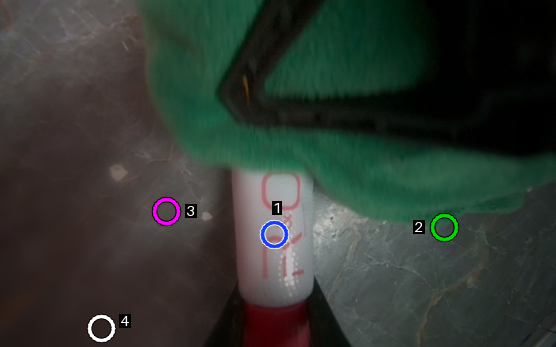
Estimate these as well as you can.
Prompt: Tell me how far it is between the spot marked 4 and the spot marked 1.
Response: about 9.3 cm

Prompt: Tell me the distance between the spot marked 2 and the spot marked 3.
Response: about 15.3 cm

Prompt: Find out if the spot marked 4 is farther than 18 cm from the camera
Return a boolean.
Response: false

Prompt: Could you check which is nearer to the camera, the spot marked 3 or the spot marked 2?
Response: the spot marked 3

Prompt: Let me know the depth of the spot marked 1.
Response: about 7.1 cm

